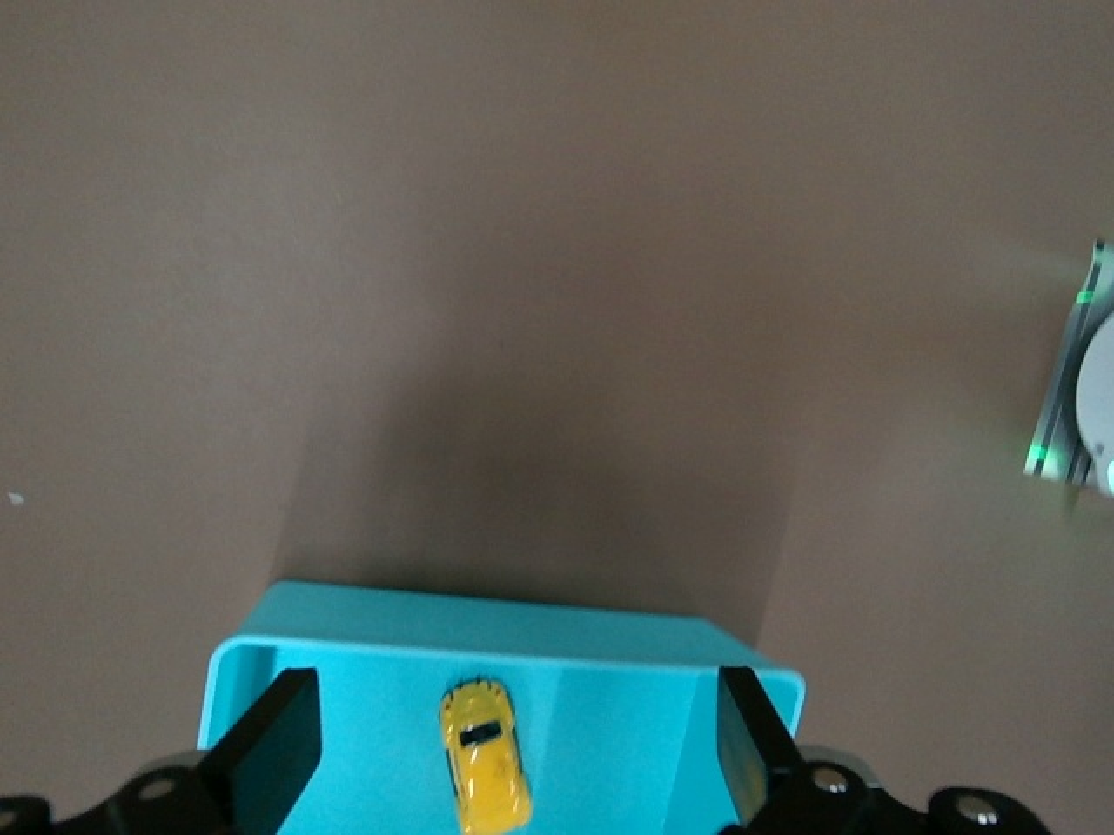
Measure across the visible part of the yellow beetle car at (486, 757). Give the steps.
True size ≈ 4.0 cm
Endpoints: (450, 765), (518, 751)
Size in pixels = √((518 - 450)² + (765 - 751)²) = 69 px
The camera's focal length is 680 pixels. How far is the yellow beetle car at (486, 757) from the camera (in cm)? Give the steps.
Depth = focal length × true size / size in pixels = 680 × 4.0 / 69 = 39.4 cm
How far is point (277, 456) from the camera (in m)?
0.38
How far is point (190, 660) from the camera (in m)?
0.38
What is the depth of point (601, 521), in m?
0.44
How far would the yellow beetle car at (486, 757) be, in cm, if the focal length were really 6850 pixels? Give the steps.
Depth = focal length × true size / size in pixels = 6850 × 4.0 / 69 = 397.1 cm
